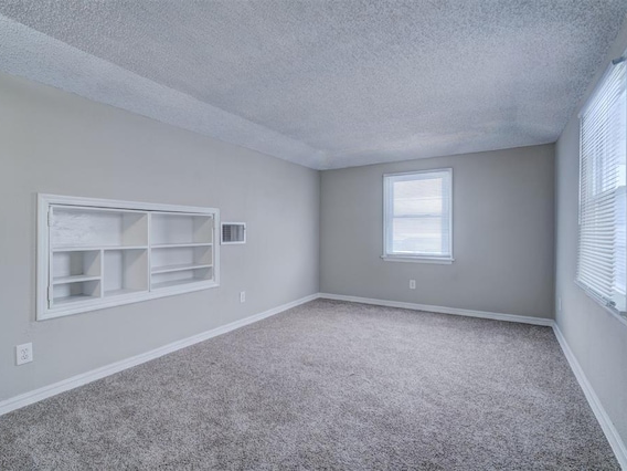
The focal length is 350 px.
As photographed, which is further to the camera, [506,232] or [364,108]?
[506,232]

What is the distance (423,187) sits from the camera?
5129 millimetres

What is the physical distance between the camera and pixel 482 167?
4.70 m

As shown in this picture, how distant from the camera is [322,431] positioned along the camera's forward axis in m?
2.02

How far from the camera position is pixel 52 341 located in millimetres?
2449

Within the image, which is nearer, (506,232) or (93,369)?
(93,369)

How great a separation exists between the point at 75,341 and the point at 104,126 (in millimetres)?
1687

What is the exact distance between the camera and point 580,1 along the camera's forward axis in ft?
5.69

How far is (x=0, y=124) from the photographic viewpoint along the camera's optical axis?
2.21 metres

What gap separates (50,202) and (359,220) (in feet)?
13.3

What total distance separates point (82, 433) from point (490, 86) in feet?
11.9

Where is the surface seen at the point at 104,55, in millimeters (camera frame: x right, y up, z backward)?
(-1321, 1132, -2177)

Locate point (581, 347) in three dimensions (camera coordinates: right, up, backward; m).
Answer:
(2.08, -0.87, -2.82)

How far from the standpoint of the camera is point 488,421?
7.10 ft

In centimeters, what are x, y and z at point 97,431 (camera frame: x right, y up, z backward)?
(-124, -113, -199)

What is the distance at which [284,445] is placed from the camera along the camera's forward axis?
1.89 meters

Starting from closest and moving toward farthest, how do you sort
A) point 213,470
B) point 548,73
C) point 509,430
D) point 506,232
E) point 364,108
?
point 213,470 < point 509,430 < point 548,73 < point 364,108 < point 506,232

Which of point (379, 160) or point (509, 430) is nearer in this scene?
point (509, 430)

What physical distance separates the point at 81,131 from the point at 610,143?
3.57 meters

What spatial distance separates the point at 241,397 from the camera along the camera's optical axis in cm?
242

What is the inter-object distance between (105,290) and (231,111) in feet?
6.41

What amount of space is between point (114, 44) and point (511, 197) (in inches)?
176

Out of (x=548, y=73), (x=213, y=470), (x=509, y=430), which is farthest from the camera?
(x=548, y=73)
